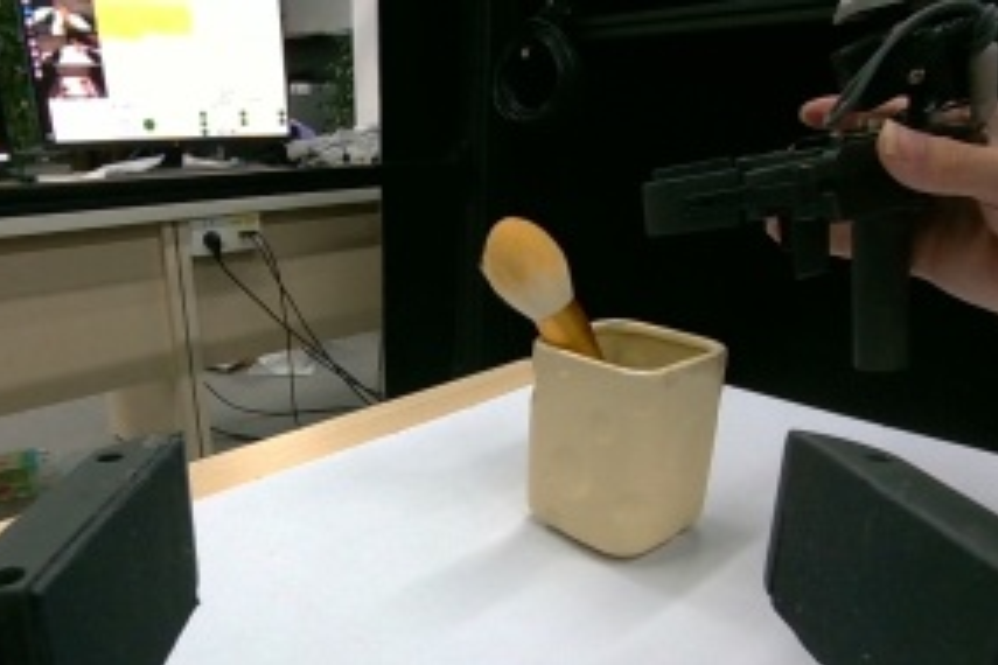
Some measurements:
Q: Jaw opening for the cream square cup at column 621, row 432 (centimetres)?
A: Roughly 10.0 cm
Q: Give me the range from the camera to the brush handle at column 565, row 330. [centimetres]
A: Roughly 40.6 cm
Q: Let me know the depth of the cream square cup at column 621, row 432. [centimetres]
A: Roughly 38.0 cm
